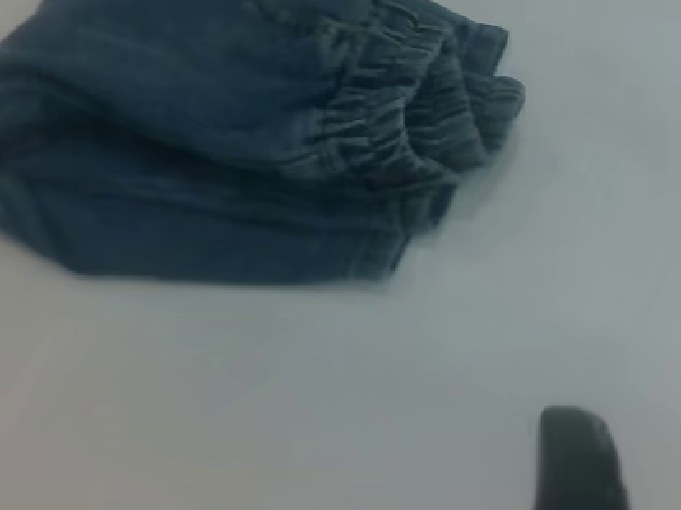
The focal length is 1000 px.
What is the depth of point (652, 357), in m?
0.500
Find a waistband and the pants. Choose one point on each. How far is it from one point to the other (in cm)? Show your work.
Waistband: pixel (410, 109), depth ~ 48.7 cm
Pants: pixel (181, 115), depth ~ 47.9 cm
Difference in the image plane ~ 10.9 cm
Depth difference = 48.7 - 47.9 = 0.8 cm
Total distance = sqrt(difference in the image plane**2 + depth difference**2) = sqrt(10.9**2 + 0.8**2) = 10.9 cm
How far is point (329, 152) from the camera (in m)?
0.471
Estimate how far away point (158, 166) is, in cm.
49.3
